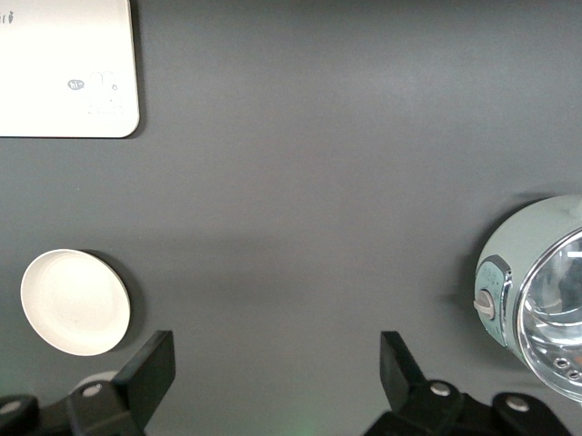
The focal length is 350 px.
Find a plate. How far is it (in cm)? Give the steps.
Pixel: (75, 300)
Opposite edges: (34, 260), (117, 343)
Apparent size = sqrt((117 - 34)^2 + (343 - 260)^2) = 117 px
Actual size ≈ 20.1 cm
Depth = focal length * actual size / apparent size = 350 * 20.1 / 117 = 60.1 cm
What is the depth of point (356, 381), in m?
0.607
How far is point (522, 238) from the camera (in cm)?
44.1
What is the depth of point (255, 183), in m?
0.546
